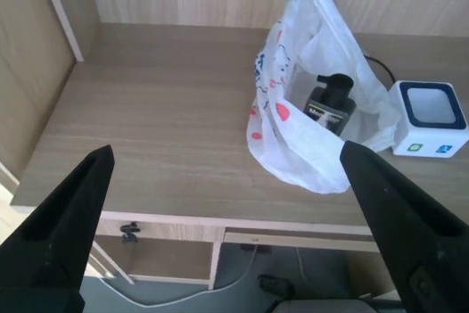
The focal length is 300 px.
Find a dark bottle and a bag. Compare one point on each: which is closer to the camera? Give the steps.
Dark bottle: at (330, 107), depth ≈ 39.0 cm
Bag: at (310, 49), depth ≈ 54.0 cm
Compare the depths: 39.0 < 54.0
Closer: dark bottle
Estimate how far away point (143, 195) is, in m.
0.418
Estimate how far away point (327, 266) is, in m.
1.032
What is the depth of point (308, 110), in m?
0.411
